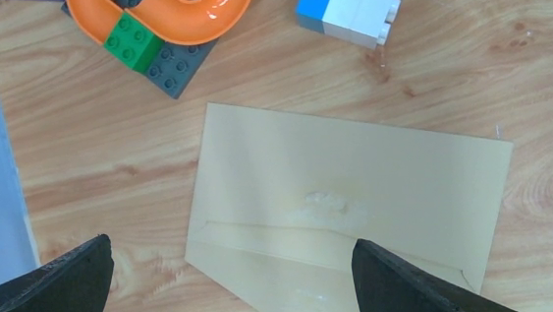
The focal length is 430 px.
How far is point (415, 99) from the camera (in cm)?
29.7
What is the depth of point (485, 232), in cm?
29.2
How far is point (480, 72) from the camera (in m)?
0.285
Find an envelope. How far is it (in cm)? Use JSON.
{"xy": [343, 184], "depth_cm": 31.4}
